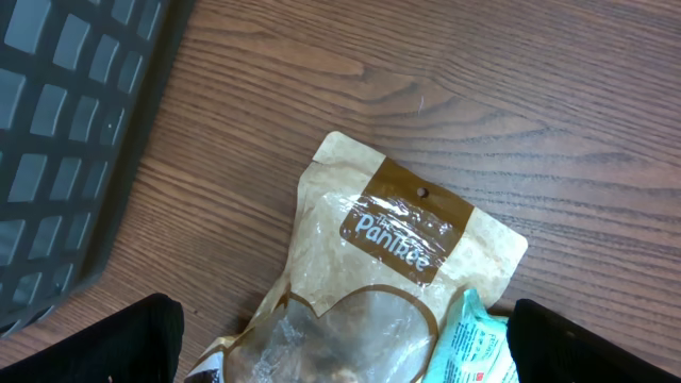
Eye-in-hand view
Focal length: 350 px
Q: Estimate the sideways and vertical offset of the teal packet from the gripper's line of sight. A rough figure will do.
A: Right 78 millimetres, down 107 millimetres
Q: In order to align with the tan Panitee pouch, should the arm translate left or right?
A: Right
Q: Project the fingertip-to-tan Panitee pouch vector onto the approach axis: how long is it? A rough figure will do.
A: ~114 millimetres
